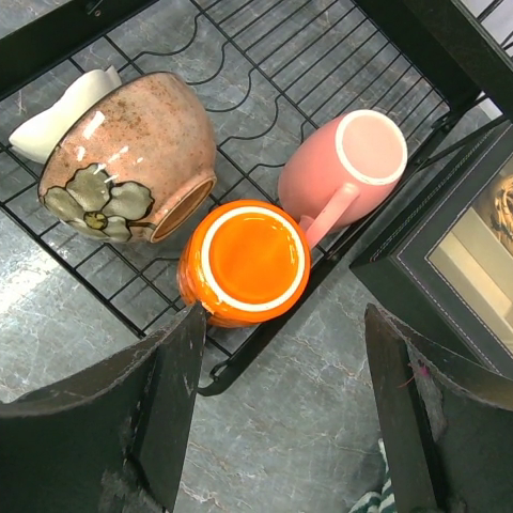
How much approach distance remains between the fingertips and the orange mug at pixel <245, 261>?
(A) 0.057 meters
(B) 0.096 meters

(B) 0.096 meters

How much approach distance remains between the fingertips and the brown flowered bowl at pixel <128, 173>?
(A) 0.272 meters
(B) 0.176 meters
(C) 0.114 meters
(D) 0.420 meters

(C) 0.114 meters

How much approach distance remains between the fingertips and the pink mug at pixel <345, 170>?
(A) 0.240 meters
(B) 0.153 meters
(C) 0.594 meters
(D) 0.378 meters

(B) 0.153 meters

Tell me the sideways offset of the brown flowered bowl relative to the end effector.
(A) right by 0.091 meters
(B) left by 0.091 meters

(B) left by 0.091 meters

